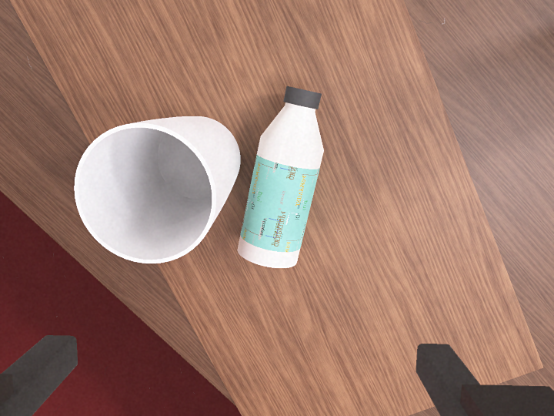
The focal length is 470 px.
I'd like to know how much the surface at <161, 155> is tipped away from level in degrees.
About 1°.
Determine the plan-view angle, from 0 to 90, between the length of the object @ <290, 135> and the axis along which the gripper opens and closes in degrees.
About 79°.
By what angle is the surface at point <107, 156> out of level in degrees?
About 89°.
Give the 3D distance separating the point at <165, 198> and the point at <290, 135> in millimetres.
About 125 mm.
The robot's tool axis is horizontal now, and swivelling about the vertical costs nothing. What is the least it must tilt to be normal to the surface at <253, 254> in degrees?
About 65°.
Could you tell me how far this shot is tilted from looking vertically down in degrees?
About 15°.
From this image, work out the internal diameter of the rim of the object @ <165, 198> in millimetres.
About 83 mm.
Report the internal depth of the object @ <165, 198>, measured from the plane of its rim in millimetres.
About 147 mm.
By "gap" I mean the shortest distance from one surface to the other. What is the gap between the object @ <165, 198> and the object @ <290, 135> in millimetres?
About 13 mm.
